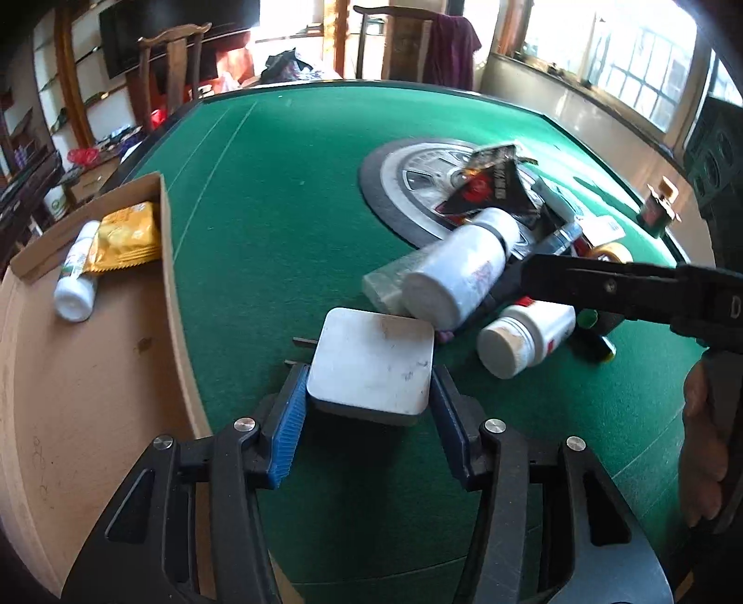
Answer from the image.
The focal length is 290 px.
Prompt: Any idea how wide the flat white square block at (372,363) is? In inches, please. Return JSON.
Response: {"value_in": 1.9}

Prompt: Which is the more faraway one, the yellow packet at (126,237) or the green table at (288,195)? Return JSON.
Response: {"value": "green table"}

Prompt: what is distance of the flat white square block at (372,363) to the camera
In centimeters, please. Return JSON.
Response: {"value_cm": 11.3}

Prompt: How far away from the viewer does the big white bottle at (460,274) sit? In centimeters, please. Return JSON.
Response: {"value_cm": 12.3}

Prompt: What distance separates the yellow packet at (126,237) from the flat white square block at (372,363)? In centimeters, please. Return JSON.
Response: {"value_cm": 18.2}

